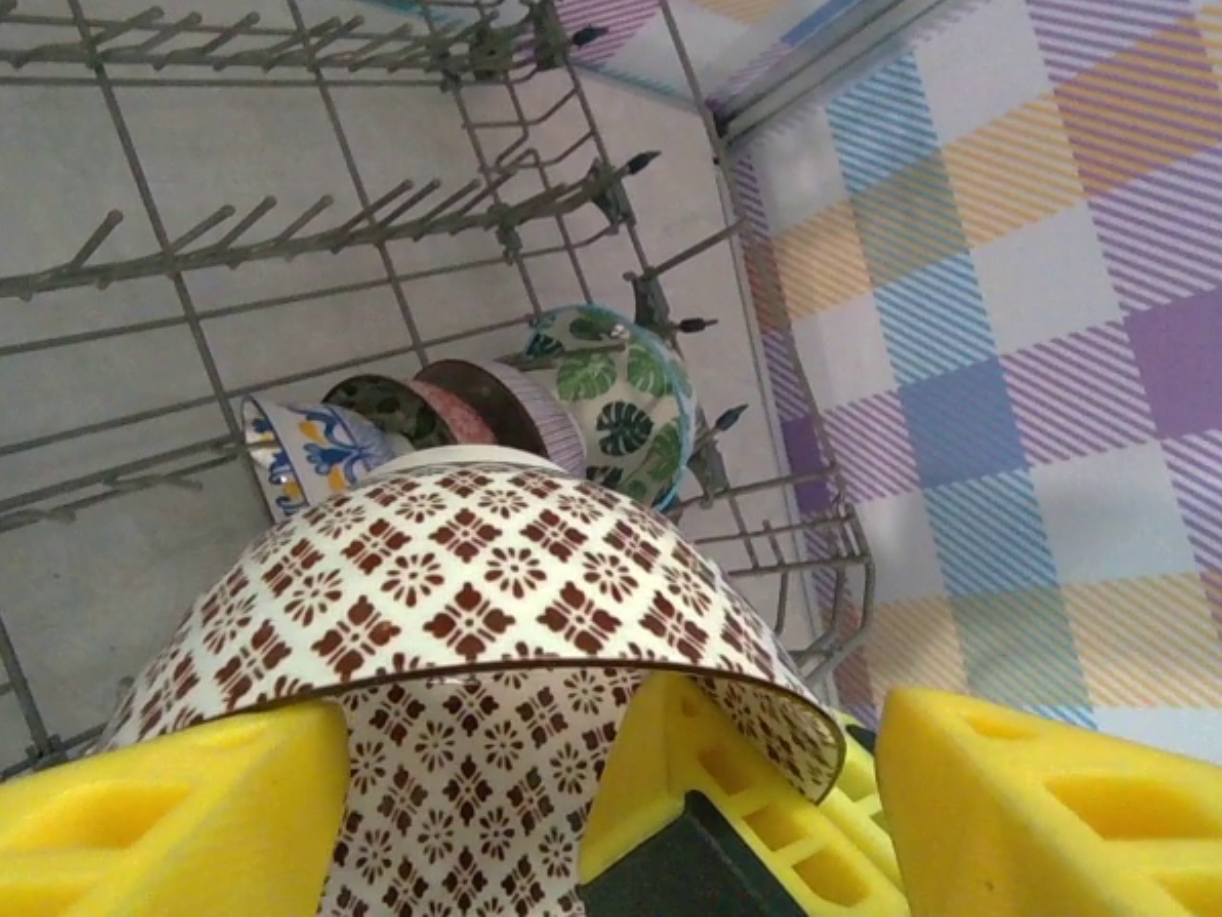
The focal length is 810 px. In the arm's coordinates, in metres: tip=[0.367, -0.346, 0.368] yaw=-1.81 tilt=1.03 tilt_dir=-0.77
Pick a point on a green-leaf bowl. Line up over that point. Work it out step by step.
Green-leaf bowl: pixel (624, 405)
Spot straight below the gripper: (77, 744)
Error right in the image ≈ 0.234 m
Error up in the image ≈ 0.192 m
Image right, in the arm's axes = (cos(yaw), sin(yaw)) = (cos(-1.81), sin(-1.81)) = (-0.237, -0.972)
Image up, in the arm's axes = (-sin(yaw), cos(yaw)) = (0.972, -0.237)
Move = error right * image right + error up * image up = 0.234 * (-0.237, -0.972) + 0.192 * (0.972, -0.237) = (0.131, -0.273) m
New position = tip + move = (0.367, -0.346) + (0.131, -0.273) = (0.498, -0.619) m
Length of the move = sqrt(0.131^2 + (-0.273)^2) = 0.303 m
Already lined up (within 0.02 m)? 0.303 >= 0.02, so no
